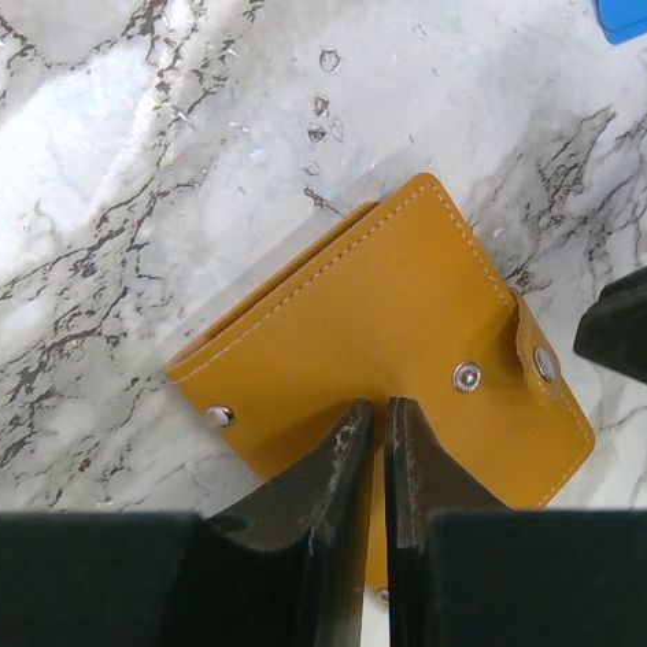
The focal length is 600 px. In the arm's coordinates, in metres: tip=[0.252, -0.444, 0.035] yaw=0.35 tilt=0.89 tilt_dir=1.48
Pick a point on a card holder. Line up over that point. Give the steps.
Card holder: pixel (374, 357)
Where the gripper would land: (352, 397)
Error right in the image ≈ -0.001 m
Error up in the image ≈ 0.013 m
Image right, in the arm's axes = (cos(yaw), sin(yaw)) = (cos(0.35), sin(0.35)) = (0.939, 0.343)
Image up, in the arm's axes = (-sin(yaw), cos(yaw)) = (-0.343, 0.939)
Move = error right × image right + error up × image up = -0.001 × (0.939, 0.343) + 0.013 × (-0.343, 0.939) = (-0.005, 0.012) m
Target = tip + move = (0.252, -0.444) + (-0.005, 0.012) = (0.247, -0.432) m
Length of the move = √((-0.005)² + 0.012²) = 0.013 m
Lined up before the move (within 0.02 m)? 0.013 < 0.02, so yes
